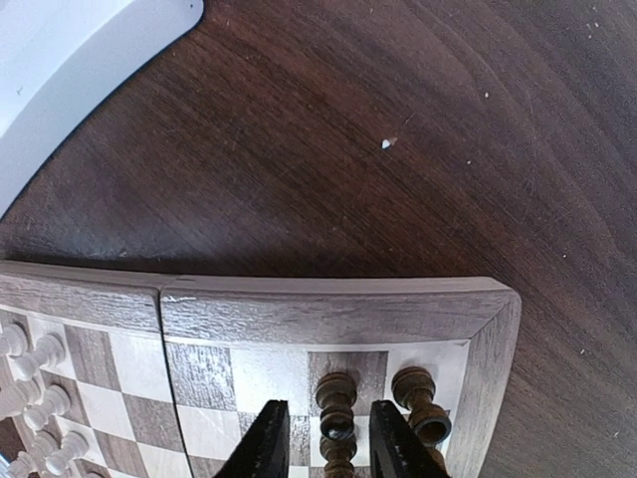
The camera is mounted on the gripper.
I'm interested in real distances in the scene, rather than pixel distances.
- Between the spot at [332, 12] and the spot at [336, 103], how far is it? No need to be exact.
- My estimate is 45 mm.
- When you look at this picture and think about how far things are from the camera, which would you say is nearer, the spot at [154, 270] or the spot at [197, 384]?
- The spot at [197, 384], it seems.
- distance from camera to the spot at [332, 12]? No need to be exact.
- I'd say 128 mm.
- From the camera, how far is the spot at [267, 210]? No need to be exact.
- 139 mm or so.
